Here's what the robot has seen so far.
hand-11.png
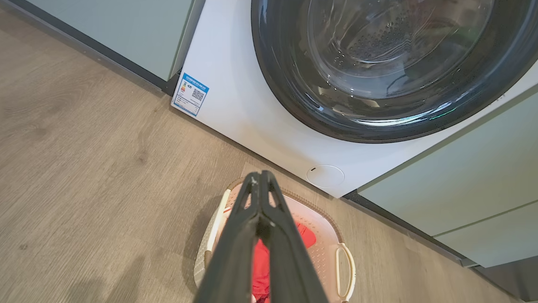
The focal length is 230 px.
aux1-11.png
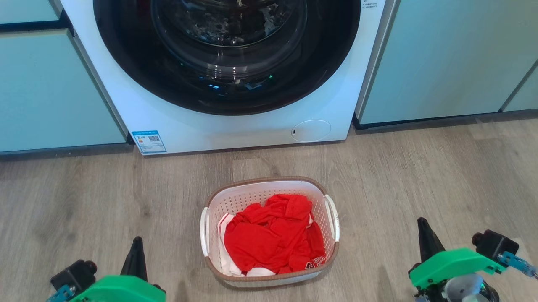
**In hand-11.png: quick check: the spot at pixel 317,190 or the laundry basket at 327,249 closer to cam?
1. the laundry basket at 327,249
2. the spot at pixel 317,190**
1.

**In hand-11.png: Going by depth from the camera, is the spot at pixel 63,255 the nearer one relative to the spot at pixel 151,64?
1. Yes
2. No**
1.

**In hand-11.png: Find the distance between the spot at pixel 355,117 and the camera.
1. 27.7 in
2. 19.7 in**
2.

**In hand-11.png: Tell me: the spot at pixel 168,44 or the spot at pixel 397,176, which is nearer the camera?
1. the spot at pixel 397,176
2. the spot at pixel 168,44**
2.

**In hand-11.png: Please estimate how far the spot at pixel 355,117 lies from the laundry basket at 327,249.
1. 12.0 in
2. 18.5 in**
1.

